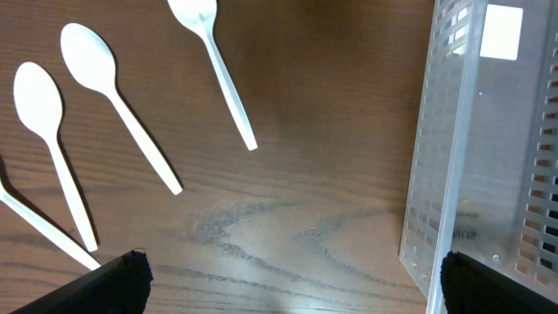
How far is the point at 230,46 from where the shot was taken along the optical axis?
10.53 inches

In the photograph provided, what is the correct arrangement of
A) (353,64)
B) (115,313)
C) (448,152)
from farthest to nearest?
(353,64) → (448,152) → (115,313)

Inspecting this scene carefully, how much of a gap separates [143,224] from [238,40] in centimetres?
17.9

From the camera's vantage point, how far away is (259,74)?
26.9 centimetres

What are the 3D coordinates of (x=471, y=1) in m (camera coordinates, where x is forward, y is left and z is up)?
(0.188, -0.120, 0.097)

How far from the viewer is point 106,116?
0.893 ft

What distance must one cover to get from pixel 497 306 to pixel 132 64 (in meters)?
0.29

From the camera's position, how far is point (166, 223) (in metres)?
0.28

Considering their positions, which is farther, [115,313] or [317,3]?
[317,3]

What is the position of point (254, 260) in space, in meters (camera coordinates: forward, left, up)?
(0.279, 0.021, -0.093)

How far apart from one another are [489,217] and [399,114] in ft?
0.41

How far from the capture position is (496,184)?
10.64 inches

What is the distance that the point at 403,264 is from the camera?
0.882ft

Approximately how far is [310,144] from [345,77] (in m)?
0.07

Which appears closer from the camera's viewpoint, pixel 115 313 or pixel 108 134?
pixel 115 313

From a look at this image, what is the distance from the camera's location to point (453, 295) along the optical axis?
8.6cm

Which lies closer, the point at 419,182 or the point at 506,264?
the point at 419,182

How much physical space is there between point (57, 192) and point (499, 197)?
392 millimetres

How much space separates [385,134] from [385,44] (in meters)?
0.08

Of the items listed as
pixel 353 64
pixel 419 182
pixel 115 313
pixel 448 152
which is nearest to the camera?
pixel 115 313

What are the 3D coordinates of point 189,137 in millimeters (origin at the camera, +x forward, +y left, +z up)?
(273, 77, 17)

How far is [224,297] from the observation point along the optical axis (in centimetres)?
28.2

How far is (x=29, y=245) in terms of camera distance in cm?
28.0
